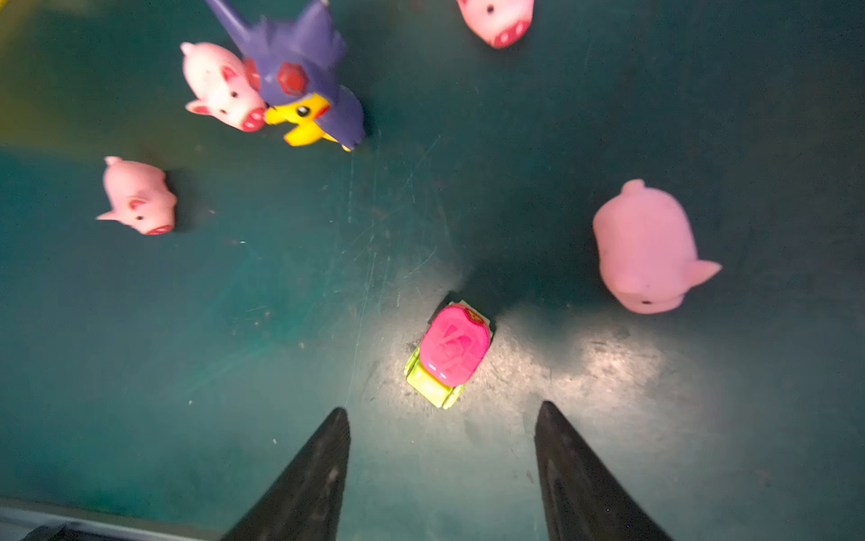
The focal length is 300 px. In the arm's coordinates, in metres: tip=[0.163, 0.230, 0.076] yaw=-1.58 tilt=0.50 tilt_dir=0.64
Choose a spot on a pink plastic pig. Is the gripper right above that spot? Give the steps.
Pink plastic pig: at (653, 267)
Spot straight below the gripper: (459, 381)
Offset right in the image ~ 0.070 m
Offset up in the image ~ 0.046 m
Image right, in the arm's axes = (cos(yaw), sin(yaw)) = (cos(-1.58), sin(-1.58)) = (-0.009, -1.000)
Image up, in the arm's axes = (-sin(yaw), cos(yaw)) = (1.000, -0.009)
Move = offset right * image right + offset up * image up = 0.070 * (-0.009, -1.000) + 0.046 * (1.000, -0.009) = (0.045, -0.070) m
Target = tip + move = (0.163, 0.230) + (0.045, -0.070) = (0.208, 0.160) m
Length of the move = sqrt(0.045**2 + (-0.070)**2) = 0.083 m
Lined up (within 0.02 m)? 0.083 >= 0.02, so no
